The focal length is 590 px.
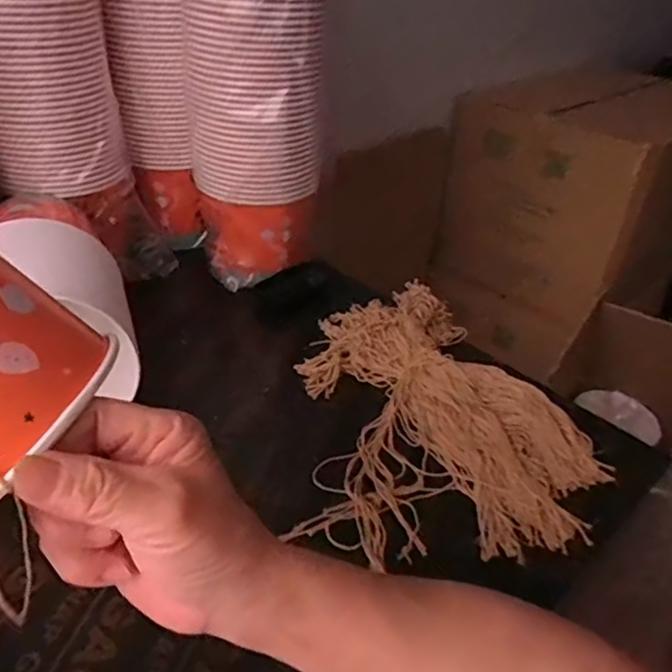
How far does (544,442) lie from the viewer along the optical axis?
0.58 meters

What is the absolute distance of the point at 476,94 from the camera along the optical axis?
1.28 metres

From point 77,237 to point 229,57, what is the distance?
25.1 centimetres

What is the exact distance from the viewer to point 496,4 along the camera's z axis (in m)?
1.12

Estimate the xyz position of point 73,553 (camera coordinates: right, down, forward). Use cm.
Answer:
(-11.0, 9.1, 24.7)

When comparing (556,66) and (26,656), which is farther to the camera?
(556,66)

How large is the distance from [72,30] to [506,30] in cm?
82.3

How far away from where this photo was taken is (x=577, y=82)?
3.511ft

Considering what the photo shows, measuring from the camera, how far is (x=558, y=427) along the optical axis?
0.59 m

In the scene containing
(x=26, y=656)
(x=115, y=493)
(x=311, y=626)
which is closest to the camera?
(x=115, y=493)

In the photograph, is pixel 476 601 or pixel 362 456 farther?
pixel 362 456

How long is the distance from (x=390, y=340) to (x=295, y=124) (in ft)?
0.90

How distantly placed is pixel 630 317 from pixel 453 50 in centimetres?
69.1

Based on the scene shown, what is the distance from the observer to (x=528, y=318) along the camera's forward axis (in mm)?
1504

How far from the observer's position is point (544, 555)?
0.49 metres

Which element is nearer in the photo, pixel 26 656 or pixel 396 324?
pixel 26 656

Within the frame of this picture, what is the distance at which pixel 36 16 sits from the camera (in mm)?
605

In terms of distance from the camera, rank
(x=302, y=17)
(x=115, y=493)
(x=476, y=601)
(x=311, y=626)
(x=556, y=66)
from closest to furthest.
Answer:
1. (x=115, y=493)
2. (x=311, y=626)
3. (x=476, y=601)
4. (x=302, y=17)
5. (x=556, y=66)

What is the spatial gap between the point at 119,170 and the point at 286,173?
213 mm

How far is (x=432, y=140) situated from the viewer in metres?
1.45

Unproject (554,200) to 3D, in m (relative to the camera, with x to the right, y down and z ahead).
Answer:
(0.460, -0.286, 1.241)

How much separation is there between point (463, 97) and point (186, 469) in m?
1.26

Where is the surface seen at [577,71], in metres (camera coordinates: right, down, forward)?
(0.426, -0.467, 1.040)
